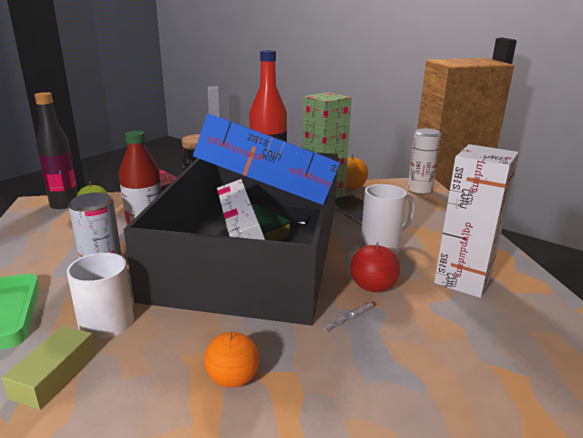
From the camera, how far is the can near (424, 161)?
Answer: Roughly 1.051 metres.
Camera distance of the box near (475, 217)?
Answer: Roughly 0.695 metres.
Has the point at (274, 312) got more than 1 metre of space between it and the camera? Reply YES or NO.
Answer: NO.
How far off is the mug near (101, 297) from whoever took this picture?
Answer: Roughly 0.599 metres.
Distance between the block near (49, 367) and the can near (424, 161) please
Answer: Roughly 0.808 metres.
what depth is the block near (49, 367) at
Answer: Roughly 0.528 metres.
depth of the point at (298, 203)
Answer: Roughly 1.001 metres.
